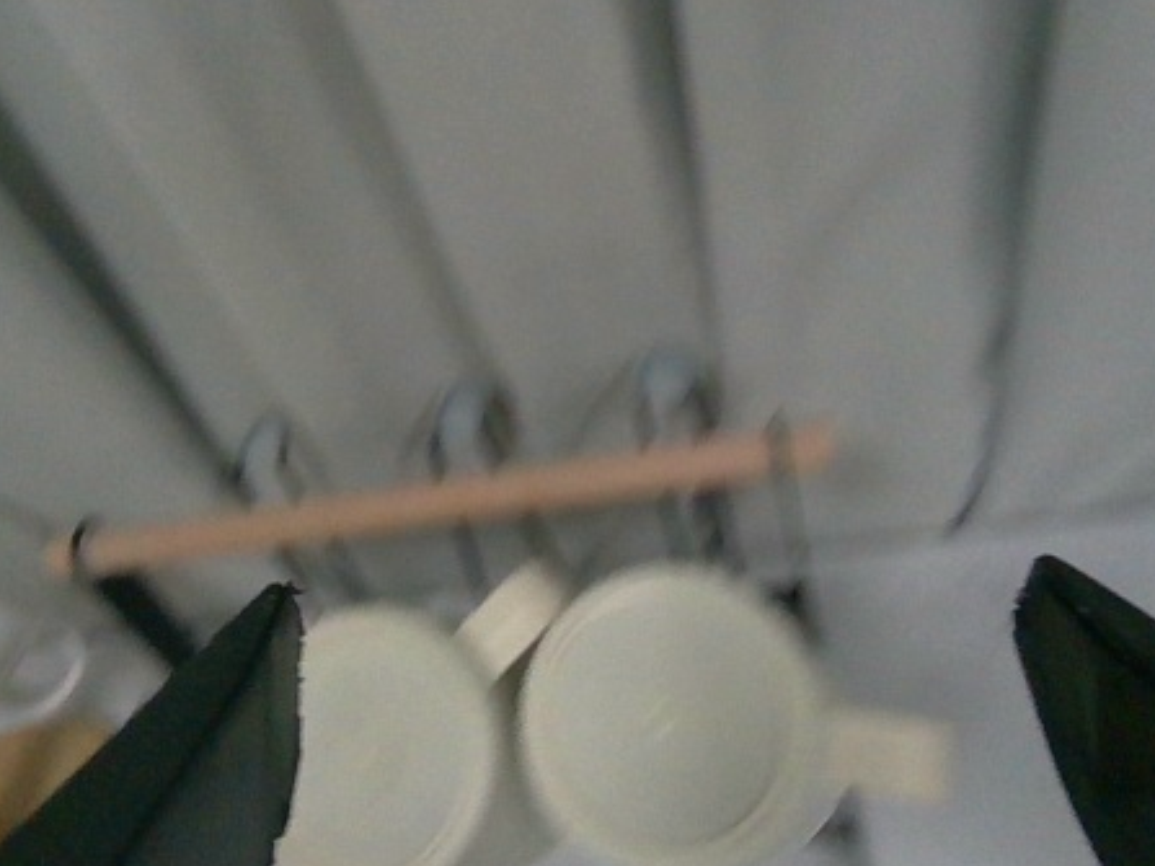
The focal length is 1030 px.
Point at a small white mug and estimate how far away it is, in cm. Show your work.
Pixel: (688, 743)
Endpoints: (548, 630), (816, 828)
Size in the image = √((816 − 548)² + (828 − 630)²) = 333 px
True size ≈ 7.3 cm
Depth = focal length × true size / size in the image = 1030 × 7.3 / 333 = 22.6 cm
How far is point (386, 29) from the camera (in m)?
0.249
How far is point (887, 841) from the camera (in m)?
0.341
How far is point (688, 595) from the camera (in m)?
0.240
